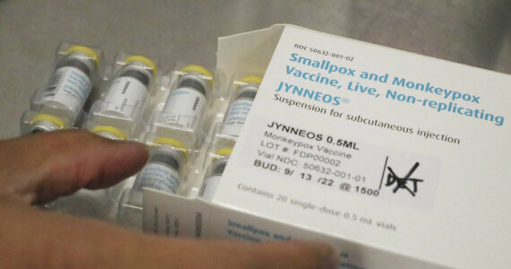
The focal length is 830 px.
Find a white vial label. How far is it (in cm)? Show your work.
Position in the image: (68, 88)
Edges: (42, 96), (90, 82)
Apparent size = √((90 - 42)² + (96 - 82)²) = 50 px
Actual size ≈ 2.0 cm
Depth = focal length · actual size / apparent size = 830 · 2.0 / 50 = 33.2 cm
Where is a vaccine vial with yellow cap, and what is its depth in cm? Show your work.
Position in the image: (66, 89)
Edges: (43, 131), (89, 47)
Apparent size = √((89 - 43)² + (131 - 47)²) = 96 px
Actual size ≈ 3.8 cm
Depth = focal length · actual size / apparent size = 830 · 3.8 / 96 = 32.9 cm
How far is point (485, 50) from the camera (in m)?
0.42
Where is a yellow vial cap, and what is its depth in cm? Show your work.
Position in the image: (110, 131)
Edges: (94, 127), (125, 136)
Apparent size = √((125 - 94)² + (136 - 127)²) = 32 px
Actual size ≈ 1.2 cm
Depth = focal length · actual size / apparent size = 830 · 1.2 / 32 = 31.1 cm
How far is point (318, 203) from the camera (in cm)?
25.8
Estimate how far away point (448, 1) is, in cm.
44.0
